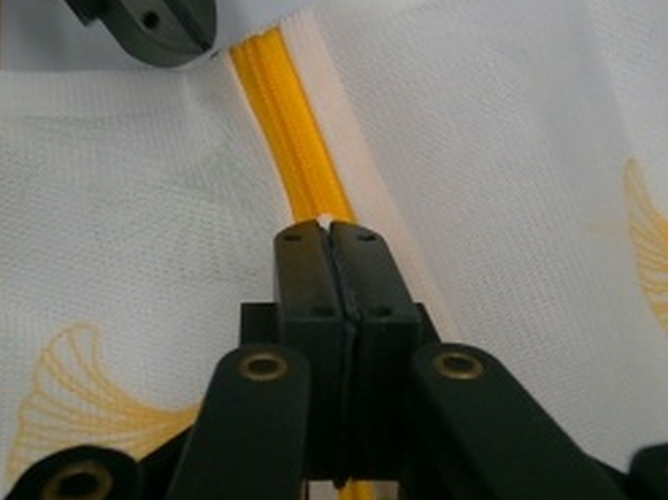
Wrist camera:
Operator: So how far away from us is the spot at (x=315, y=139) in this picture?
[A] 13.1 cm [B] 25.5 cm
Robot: [A]
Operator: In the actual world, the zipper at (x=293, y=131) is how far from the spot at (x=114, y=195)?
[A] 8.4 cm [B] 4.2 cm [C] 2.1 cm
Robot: [B]
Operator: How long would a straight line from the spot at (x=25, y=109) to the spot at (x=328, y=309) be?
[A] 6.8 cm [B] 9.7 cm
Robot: [B]
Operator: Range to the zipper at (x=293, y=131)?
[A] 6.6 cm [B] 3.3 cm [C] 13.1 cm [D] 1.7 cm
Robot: [C]
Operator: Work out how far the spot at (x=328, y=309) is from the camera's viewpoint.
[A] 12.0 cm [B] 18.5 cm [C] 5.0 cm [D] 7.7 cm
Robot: [D]
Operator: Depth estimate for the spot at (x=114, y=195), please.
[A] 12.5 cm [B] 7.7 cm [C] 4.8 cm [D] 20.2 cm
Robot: [A]
